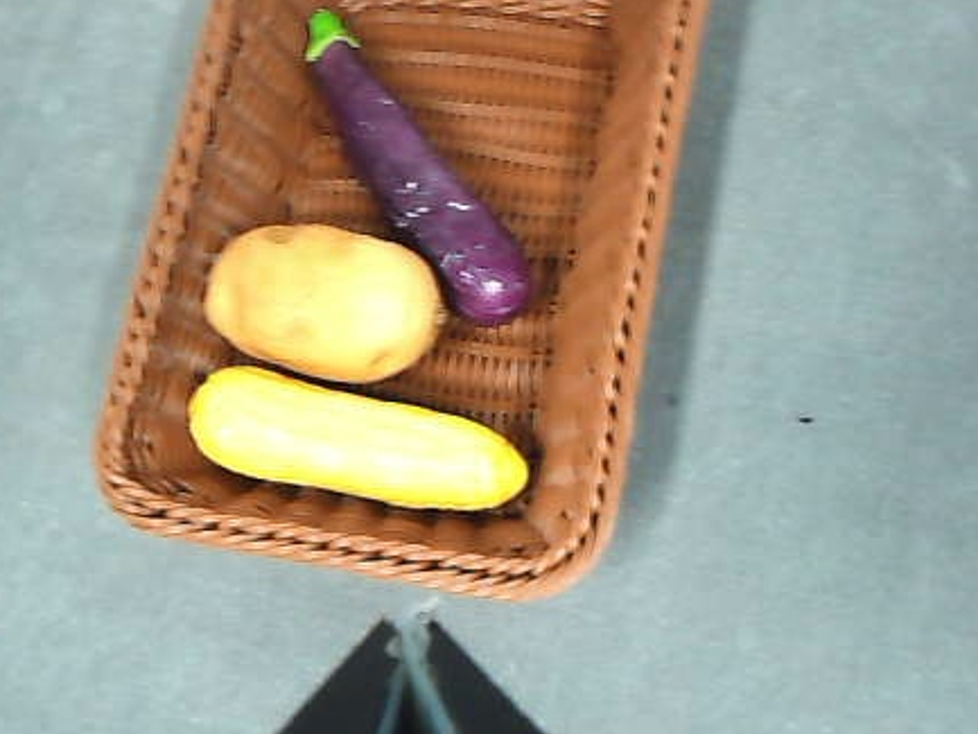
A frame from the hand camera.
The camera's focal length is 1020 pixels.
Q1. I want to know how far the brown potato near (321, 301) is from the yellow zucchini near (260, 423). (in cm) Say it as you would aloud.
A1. Five centimetres.

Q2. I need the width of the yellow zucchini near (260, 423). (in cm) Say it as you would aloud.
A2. Four centimetres.

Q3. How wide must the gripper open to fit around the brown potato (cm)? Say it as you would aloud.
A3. Five centimetres.

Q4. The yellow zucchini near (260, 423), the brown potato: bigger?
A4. The yellow zucchini.

